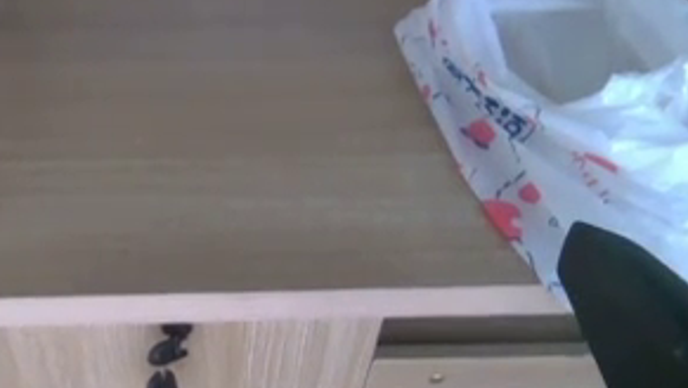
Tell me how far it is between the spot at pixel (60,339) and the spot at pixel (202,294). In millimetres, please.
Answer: 111 mm
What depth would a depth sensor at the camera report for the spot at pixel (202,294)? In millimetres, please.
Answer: 484 mm
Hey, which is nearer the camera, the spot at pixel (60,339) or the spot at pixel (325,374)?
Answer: the spot at pixel (60,339)
